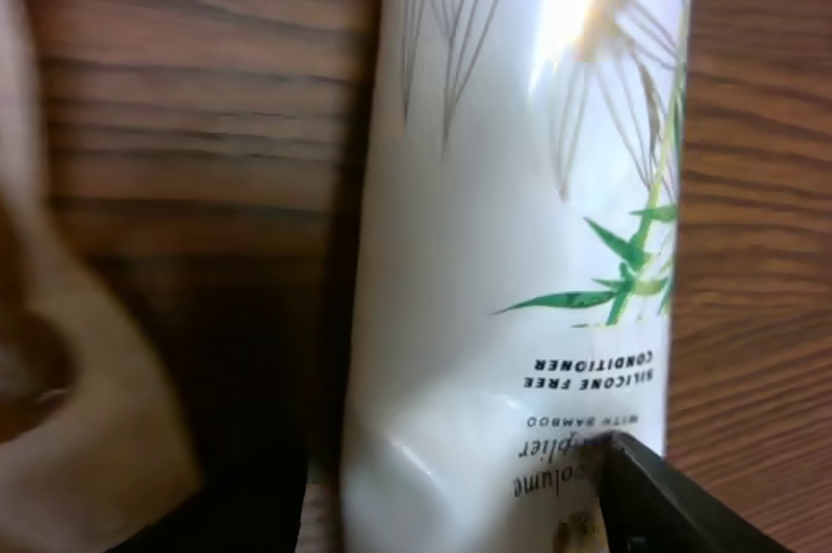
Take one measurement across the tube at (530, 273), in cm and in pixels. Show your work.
True size ≈ 5.5 cm
Opposite edges: (358, 263), (673, 282)
Size in the image = sqrt((673 - 358)^2 + (282 - 263)^2) = 316 px
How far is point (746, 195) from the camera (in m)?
0.148
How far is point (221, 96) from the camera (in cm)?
9.6
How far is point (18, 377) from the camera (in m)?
0.084
